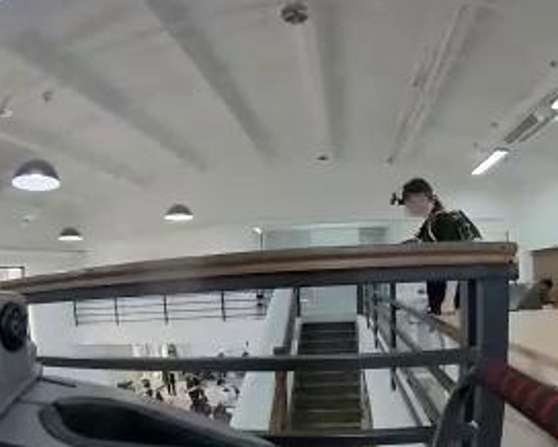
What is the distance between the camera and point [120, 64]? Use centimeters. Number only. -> 375.2
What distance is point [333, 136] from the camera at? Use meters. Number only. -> 5.714
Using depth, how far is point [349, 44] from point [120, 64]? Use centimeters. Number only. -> 273.4
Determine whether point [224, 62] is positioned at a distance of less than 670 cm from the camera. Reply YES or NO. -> YES
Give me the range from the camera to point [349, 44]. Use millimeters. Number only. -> 3414
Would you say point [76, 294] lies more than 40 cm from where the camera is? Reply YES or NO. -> YES
